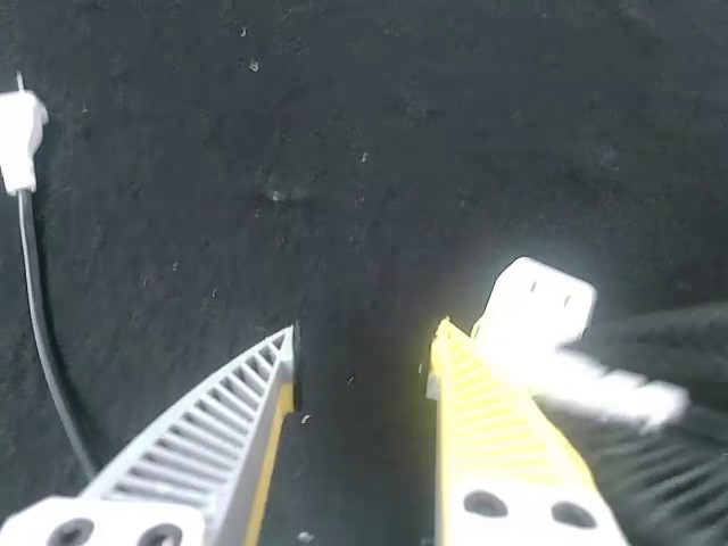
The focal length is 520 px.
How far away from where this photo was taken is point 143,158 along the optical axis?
207 millimetres

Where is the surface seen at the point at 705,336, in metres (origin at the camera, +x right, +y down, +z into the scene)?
(0.074, 0.015, 0.109)

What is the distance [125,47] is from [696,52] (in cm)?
26.8

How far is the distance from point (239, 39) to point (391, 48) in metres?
0.070

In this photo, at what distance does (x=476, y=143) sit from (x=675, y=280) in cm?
9.4

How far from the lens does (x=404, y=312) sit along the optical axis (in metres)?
0.188

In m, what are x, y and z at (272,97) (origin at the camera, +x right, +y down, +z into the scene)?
(-0.034, -0.073, 0.224)

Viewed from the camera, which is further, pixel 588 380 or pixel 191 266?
pixel 191 266

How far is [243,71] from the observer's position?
0.754 ft

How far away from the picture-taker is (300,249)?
19.5cm

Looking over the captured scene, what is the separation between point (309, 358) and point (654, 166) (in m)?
0.167

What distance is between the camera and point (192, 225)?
7.74 inches

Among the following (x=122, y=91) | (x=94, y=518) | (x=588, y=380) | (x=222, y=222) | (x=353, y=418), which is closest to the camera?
(x=94, y=518)

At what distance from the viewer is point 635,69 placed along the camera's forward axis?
0.243m

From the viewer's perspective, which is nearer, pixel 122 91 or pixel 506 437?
pixel 506 437

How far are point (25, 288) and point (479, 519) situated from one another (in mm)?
175

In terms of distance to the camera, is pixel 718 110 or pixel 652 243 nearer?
pixel 652 243

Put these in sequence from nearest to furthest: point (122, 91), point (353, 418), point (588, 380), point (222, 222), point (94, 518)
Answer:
1. point (94, 518)
2. point (588, 380)
3. point (353, 418)
4. point (222, 222)
5. point (122, 91)

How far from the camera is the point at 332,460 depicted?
16.7 centimetres

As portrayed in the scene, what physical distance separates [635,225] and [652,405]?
0.393 feet

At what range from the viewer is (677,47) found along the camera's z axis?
0.820ft

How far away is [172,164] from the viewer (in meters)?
0.207

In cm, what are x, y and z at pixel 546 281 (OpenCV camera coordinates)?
(6.6, 0.5, 17.6)
